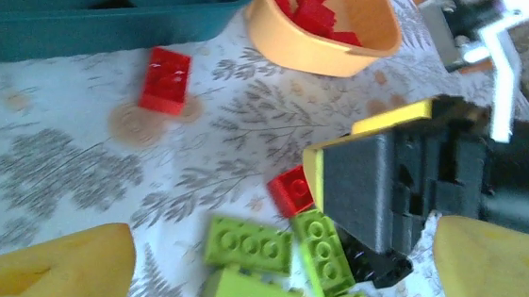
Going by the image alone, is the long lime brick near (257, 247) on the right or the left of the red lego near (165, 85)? Right.
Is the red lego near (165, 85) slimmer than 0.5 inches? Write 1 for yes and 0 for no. 0
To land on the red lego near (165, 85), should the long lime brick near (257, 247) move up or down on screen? Up.
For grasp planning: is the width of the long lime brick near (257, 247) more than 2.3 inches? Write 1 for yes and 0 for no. 0
